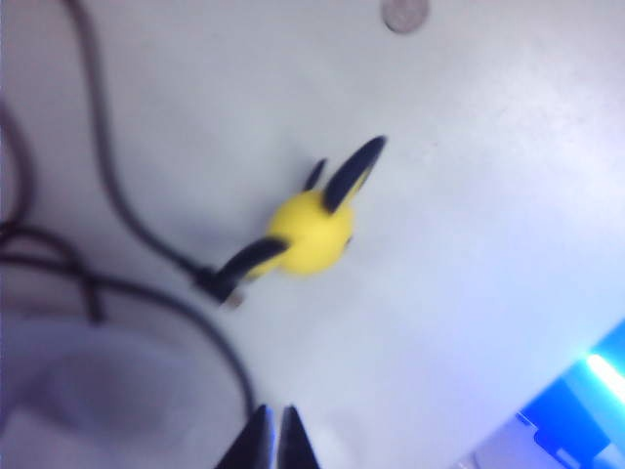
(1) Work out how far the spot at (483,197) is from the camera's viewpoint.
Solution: about 195 millimeters
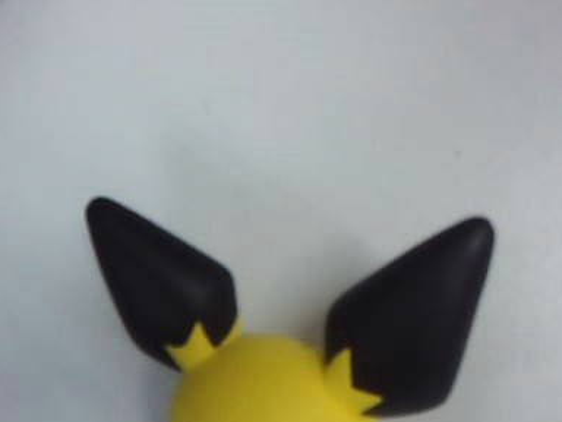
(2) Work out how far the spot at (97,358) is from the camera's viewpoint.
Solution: about 120 millimeters
